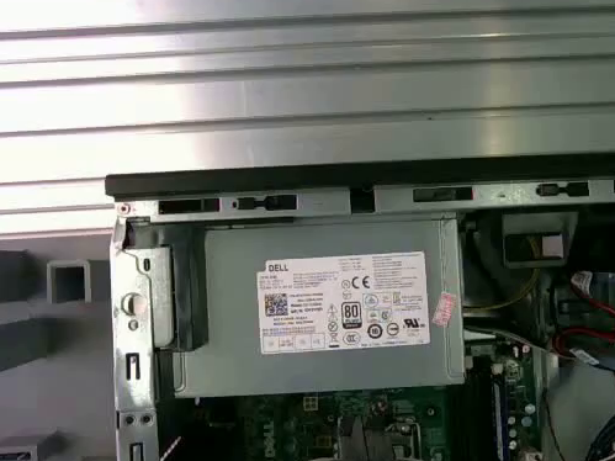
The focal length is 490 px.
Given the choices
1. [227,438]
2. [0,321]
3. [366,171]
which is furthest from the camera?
[0,321]

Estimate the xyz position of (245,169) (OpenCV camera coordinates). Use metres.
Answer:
(-0.026, -0.026, 0.213)

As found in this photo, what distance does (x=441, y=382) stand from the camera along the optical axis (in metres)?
0.218

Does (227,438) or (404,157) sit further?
(404,157)

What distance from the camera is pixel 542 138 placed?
0.380 m

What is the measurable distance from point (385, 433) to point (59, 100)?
1.175 ft

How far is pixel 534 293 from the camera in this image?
1.186 feet

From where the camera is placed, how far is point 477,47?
38.7 centimetres

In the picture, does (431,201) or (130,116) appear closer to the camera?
(431,201)

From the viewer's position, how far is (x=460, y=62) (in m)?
0.387

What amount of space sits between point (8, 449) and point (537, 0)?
52.9cm

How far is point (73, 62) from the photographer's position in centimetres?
39.5

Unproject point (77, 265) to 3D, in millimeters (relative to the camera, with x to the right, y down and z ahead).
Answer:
(-158, 24, 341)

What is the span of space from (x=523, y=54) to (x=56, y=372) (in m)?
0.442

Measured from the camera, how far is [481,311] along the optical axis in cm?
36.3

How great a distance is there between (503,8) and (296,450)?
38.1 cm

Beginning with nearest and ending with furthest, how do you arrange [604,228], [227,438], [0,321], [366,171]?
[366,171], [604,228], [227,438], [0,321]

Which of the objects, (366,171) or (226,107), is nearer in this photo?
(366,171)

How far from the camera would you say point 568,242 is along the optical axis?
222mm

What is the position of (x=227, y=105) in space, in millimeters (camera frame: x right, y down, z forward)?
(-62, -98, 389)

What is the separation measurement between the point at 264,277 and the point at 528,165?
0.128m

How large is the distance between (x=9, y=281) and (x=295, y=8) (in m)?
0.299

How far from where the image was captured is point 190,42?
393 mm
